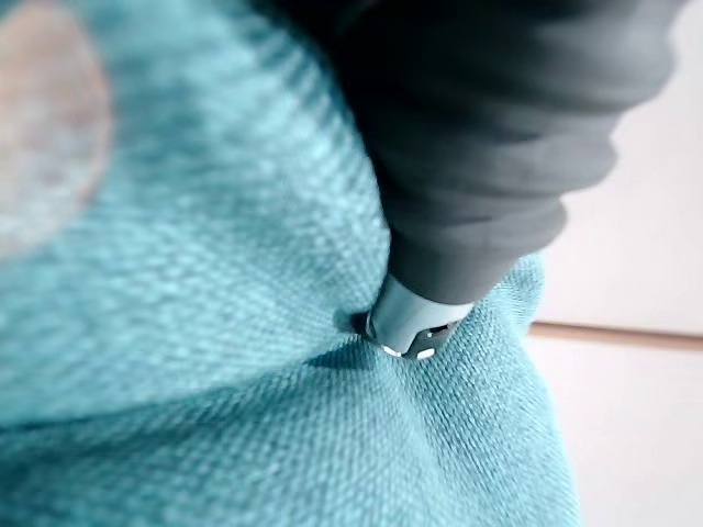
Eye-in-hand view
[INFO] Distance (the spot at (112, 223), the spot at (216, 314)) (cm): 2
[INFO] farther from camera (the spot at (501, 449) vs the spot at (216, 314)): spot at (501, 449)
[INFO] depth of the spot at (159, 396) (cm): 7
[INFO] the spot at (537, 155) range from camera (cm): 6
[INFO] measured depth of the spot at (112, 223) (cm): 5
